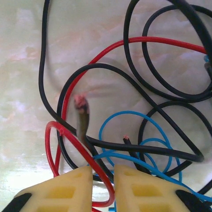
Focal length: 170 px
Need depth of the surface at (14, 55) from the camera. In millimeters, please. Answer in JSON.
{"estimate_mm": 127}

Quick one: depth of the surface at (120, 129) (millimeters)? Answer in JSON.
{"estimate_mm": 129}

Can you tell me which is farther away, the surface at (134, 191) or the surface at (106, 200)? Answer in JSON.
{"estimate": "surface at (106, 200)"}

